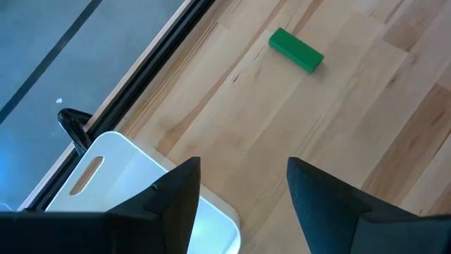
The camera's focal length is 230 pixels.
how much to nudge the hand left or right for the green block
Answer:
Estimate: 0.071 meters to the right.
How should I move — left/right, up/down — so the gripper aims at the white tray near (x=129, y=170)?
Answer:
That's 0.151 meters to the left and 0.112 meters down.
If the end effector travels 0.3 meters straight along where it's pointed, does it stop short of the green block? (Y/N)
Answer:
N
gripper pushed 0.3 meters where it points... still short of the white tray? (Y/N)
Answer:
N
